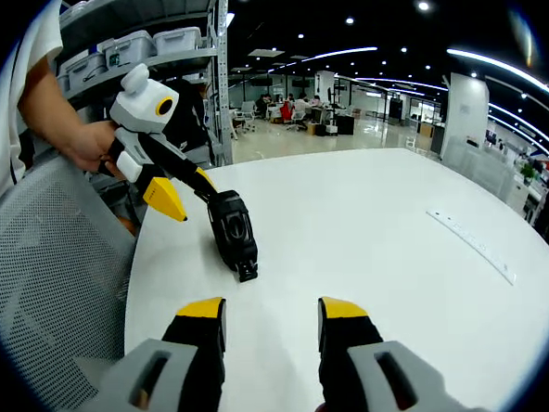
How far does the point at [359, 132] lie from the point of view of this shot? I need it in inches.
It's 180.1 in away.

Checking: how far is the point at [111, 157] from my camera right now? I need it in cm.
Somewhere near 16.4 cm.

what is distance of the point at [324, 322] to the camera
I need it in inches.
Maybe 3.1 in.

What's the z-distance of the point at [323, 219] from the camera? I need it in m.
0.337 m from the camera.

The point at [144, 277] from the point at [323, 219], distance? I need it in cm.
Best guess: 30.3 cm.

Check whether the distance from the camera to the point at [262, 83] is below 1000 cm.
Yes.

